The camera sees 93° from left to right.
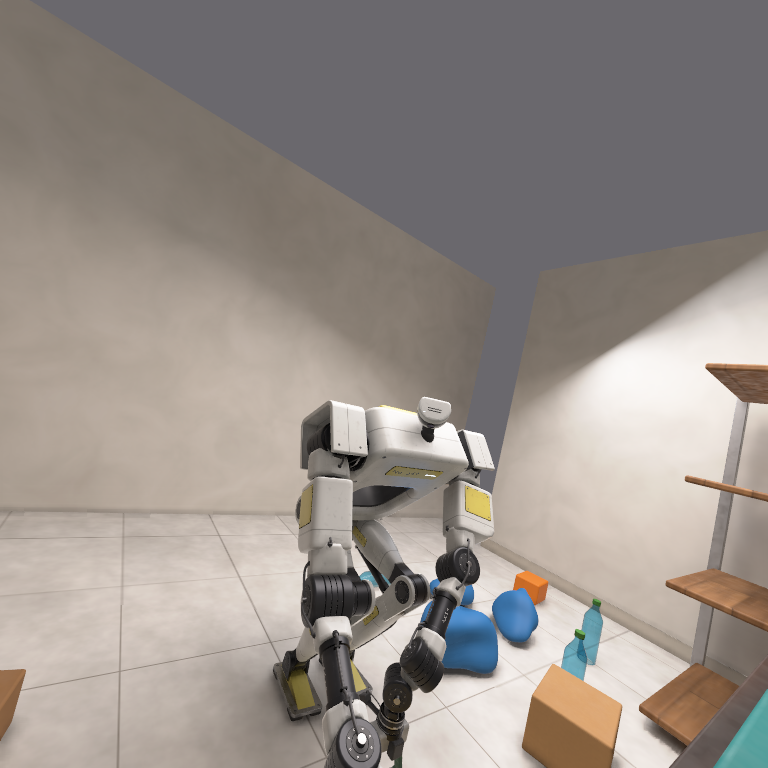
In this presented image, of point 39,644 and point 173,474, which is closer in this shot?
point 39,644

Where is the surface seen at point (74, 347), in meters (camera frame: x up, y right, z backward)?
(0.206, -1.751, -2.062)

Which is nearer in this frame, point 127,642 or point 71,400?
point 127,642

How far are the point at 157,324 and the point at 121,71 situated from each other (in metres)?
1.425

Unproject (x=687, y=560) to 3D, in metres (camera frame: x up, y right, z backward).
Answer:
(-1.053, 1.811, -2.175)

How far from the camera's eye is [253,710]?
1136 mm

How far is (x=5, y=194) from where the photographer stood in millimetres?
1857

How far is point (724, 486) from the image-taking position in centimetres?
146.5

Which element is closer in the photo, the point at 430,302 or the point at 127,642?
the point at 127,642

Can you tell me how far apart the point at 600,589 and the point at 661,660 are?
485 millimetres

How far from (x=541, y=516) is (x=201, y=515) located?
2.553 meters

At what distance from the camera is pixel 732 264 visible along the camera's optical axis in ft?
7.615

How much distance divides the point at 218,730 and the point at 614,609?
2.451 metres

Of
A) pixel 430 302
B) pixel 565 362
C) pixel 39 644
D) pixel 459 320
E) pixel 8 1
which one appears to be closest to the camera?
pixel 39 644

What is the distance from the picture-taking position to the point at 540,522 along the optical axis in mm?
2914

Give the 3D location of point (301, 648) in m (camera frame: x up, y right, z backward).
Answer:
(-0.872, -0.272, -1.201)

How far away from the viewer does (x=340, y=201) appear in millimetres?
2920

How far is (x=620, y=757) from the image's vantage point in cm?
129.2

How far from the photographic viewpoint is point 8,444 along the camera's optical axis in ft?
6.370

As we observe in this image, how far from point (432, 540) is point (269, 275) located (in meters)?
2.510

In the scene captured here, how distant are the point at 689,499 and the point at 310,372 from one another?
2664mm

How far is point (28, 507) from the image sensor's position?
2008 mm

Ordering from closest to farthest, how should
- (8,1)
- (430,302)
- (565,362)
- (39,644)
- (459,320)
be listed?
(39,644) → (8,1) → (565,362) → (430,302) → (459,320)
